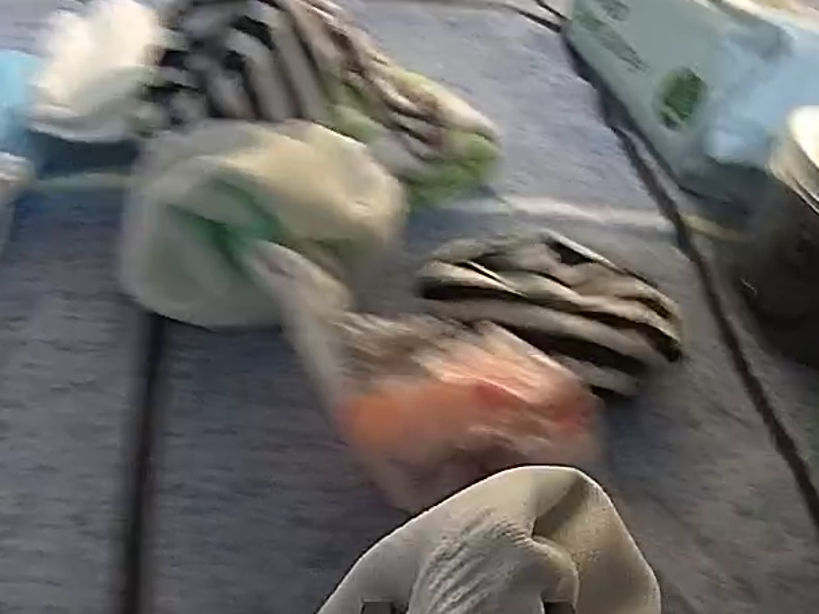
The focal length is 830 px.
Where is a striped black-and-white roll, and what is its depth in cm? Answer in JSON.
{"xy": [571, 301], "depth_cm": 19.4}
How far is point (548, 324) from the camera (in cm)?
18.8
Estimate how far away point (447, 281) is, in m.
0.193
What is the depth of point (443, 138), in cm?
22.7
